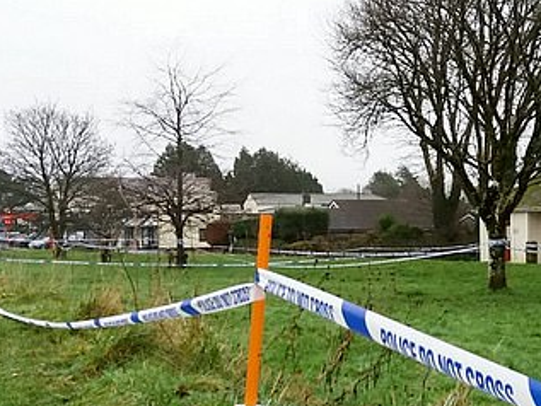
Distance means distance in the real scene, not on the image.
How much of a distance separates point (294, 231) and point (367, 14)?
120 feet

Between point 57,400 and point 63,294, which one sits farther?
point 63,294

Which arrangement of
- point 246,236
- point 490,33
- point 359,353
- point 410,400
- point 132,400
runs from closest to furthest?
point 132,400, point 410,400, point 359,353, point 490,33, point 246,236

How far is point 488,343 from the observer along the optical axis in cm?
1446

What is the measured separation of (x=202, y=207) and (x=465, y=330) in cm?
2555

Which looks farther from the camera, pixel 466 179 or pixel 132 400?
pixel 466 179

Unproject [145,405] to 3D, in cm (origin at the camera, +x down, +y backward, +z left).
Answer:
(125, -588, 77)

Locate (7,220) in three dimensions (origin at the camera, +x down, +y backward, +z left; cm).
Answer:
(108, -5624, 1522)

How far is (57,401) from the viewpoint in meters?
6.47

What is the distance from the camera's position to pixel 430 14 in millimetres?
24610

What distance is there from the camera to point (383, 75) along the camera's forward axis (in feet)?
84.5

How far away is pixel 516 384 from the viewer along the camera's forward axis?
2874mm

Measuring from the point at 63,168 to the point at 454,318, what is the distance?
41990 mm

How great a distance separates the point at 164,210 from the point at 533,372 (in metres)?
29.7

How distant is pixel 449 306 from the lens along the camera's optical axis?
21.3 m

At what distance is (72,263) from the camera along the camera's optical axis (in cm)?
1837

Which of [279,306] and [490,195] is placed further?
[490,195]

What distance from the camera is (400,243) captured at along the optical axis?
158 ft

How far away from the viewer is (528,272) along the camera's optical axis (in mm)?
32351

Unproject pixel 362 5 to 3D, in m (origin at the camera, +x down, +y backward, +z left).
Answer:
(-5.41, -26.33, -2.55)

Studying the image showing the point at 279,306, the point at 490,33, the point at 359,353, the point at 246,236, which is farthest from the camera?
the point at 246,236

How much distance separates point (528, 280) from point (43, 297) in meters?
19.0

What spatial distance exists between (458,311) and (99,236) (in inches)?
1184
